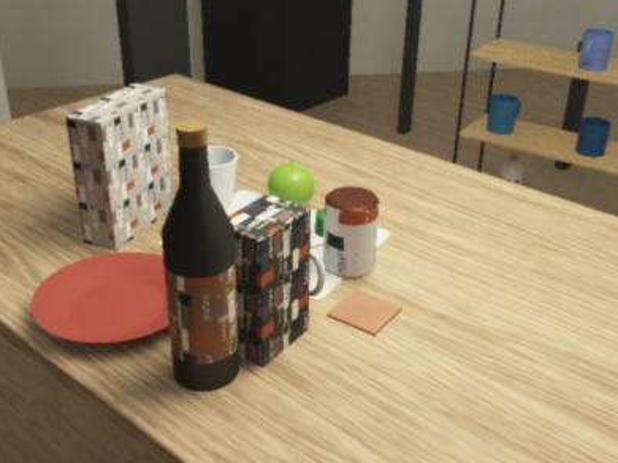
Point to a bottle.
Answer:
(200, 271)

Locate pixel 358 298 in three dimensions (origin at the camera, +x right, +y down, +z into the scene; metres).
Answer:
(0.066, 0.089, 1.008)

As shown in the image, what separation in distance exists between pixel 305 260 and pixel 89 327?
28.6 centimetres

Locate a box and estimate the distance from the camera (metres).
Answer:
(271, 276), 0.841 metres

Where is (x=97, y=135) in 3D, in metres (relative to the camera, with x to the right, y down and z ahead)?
(-0.286, -0.130, 1.027)

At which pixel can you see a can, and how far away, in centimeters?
(350, 232), 101.5 centimeters

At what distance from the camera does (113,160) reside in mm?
1058

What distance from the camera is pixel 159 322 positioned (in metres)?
0.943

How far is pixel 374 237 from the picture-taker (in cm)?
104.0

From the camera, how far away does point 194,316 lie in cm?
79.8

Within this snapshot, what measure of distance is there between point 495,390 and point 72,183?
0.812 m

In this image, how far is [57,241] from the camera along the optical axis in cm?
113.4

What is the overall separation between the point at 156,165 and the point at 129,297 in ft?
0.808

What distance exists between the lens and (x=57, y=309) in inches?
37.95

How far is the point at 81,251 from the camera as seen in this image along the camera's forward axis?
111.1cm

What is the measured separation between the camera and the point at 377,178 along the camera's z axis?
135.2cm

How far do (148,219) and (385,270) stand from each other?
377 millimetres
